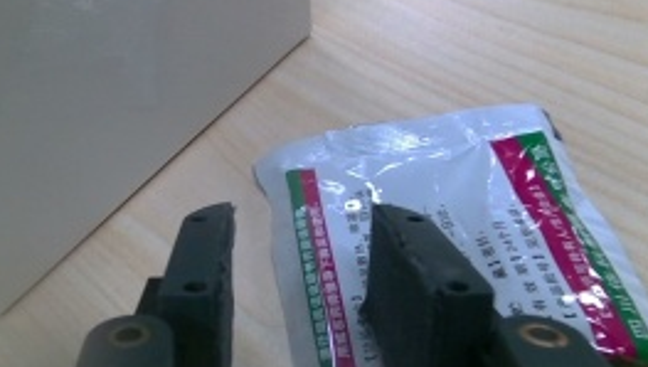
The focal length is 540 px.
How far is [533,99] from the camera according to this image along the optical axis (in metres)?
0.156

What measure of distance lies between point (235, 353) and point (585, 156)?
0.326 ft

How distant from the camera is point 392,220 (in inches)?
3.54

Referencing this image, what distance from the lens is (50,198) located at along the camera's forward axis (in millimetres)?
119

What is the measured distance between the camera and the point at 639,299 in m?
0.114

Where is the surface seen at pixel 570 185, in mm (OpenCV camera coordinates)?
(54, 1, 128)

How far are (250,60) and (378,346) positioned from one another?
0.092 metres

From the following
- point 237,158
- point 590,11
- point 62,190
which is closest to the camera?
point 62,190

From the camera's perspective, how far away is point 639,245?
12.8 centimetres

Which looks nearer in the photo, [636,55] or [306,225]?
[306,225]

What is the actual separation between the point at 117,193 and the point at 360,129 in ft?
0.219

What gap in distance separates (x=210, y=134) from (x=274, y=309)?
0.194 feet

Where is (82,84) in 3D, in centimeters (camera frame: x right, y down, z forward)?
(-5.3, -2.2, 11.3)

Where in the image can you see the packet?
(476, 250)

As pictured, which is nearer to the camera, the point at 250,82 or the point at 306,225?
the point at 306,225

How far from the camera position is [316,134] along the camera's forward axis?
0.152 m

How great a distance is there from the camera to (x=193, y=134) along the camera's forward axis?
0.152m

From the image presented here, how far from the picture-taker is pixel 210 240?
85 millimetres
